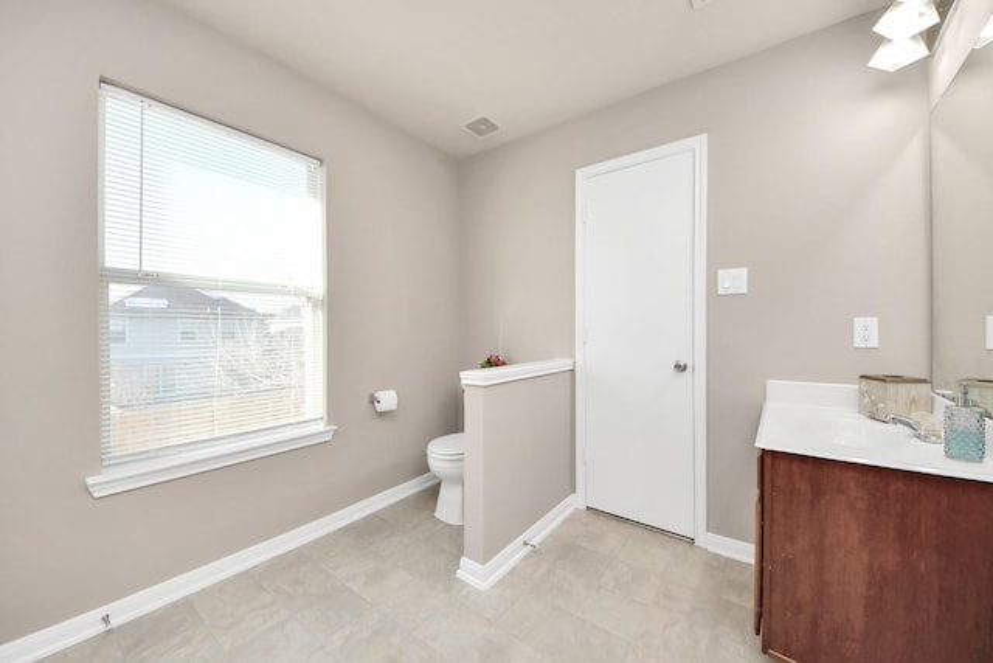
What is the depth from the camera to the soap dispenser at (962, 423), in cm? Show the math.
Edges: (964, 383), (964, 462)
Physical size across the line of sight: about 21.0 cm
Size in pixels = 462 - 383 = 79 px
Focal length: about 380 px
Depth = focal length * physical size / size in pixels = 380 * 21.0 / 79 = 101.0 cm
